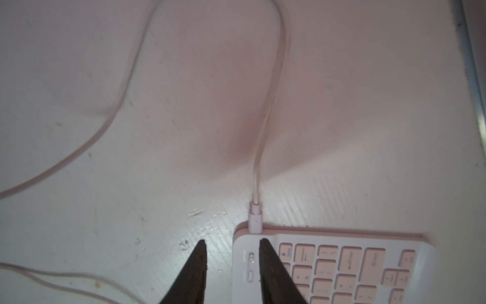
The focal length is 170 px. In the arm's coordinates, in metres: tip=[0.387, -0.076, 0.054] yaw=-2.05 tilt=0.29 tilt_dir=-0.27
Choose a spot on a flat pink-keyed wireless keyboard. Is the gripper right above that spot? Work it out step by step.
Flat pink-keyed wireless keyboard: pixel (342, 262)
Where the gripper would land: (239, 211)
Error right in the image ≈ 0.082 m
Error up in the image ≈ -0.037 m
Image right, in the arm's axes = (cos(yaw), sin(yaw)) = (cos(-2.05), sin(-2.05)) = (-0.461, -0.887)
Image up, in the arm's axes = (-sin(yaw), cos(yaw)) = (0.887, -0.461)
Move = error right × image right + error up × image up = 0.082 × (-0.461, -0.887) + (-0.037) × (0.887, -0.461) = (-0.071, -0.056) m
New position = tip + move = (0.387, -0.076) + (-0.071, -0.056) = (0.316, -0.132) m
Distance to move = √((-0.071)² + (-0.056)²) = 0.090 m
Lined up (within 0.02 m)? 0.090 ≥ 0.02, so no
